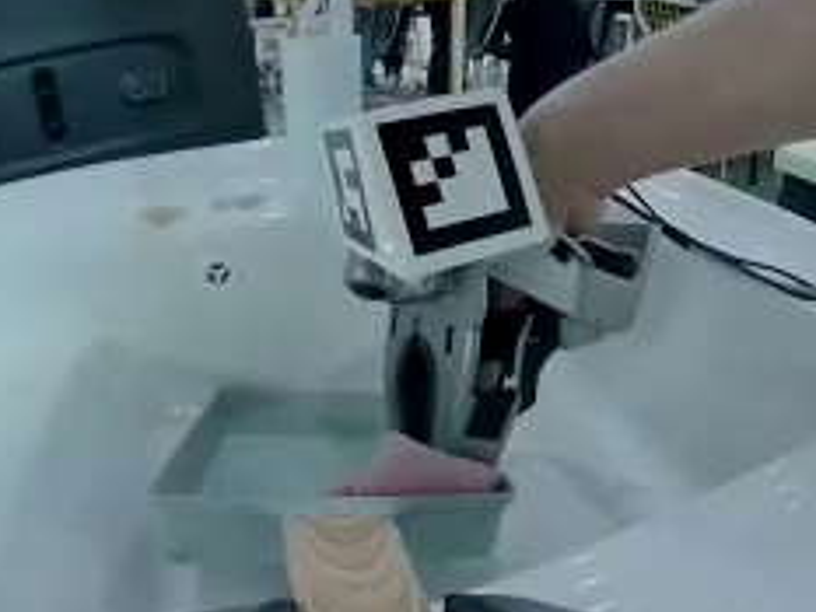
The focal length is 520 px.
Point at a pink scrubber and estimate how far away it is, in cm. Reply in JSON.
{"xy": [408, 466], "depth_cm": 23.4}
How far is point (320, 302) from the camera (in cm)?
39.3
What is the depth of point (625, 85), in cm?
20.9
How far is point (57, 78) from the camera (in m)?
0.53
